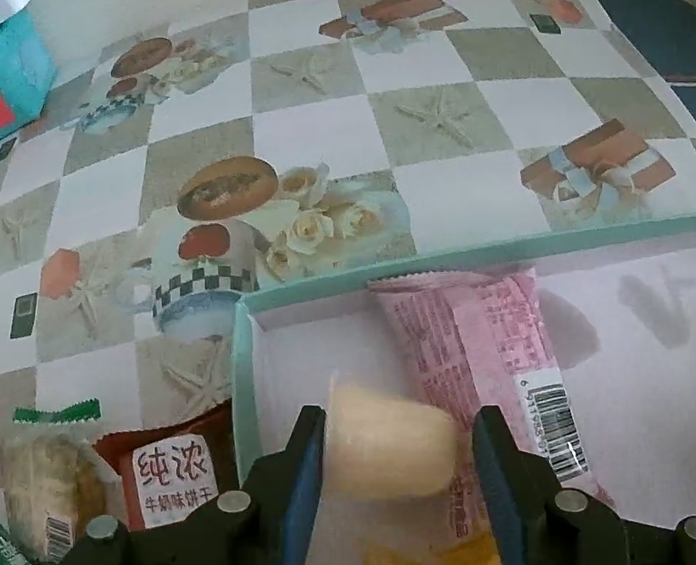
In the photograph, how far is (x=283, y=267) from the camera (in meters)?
0.196

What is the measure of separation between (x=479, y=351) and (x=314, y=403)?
0.067 metres

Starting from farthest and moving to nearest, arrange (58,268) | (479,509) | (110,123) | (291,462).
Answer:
(110,123)
(58,268)
(479,509)
(291,462)

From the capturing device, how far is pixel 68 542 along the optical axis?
5.10 inches

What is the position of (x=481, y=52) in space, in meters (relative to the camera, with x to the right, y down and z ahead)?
(0.084, -0.152, 0.254)

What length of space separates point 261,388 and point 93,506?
92 mm

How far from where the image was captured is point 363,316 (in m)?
0.176

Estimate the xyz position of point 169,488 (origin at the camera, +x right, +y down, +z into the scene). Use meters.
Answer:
(-0.064, 0.070, 0.134)

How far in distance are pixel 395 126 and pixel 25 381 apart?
0.237 metres

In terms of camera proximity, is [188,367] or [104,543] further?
[188,367]

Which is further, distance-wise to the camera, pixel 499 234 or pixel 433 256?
pixel 499 234

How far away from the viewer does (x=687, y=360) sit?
0.157 metres

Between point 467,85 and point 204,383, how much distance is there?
0.215 meters

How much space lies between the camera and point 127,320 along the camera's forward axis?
7.50 inches

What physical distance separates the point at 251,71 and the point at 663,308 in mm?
273

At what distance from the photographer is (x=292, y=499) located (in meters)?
0.078

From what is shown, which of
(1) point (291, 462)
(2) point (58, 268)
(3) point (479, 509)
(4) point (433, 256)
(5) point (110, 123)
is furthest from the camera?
(5) point (110, 123)

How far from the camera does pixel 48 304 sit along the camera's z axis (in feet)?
0.651

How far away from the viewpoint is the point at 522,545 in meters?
0.063

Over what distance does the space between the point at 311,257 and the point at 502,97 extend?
0.486 ft

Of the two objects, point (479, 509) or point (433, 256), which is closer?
point (479, 509)

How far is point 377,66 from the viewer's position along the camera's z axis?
0.826 feet

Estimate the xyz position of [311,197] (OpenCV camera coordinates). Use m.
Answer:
(-0.018, -0.040, 0.210)
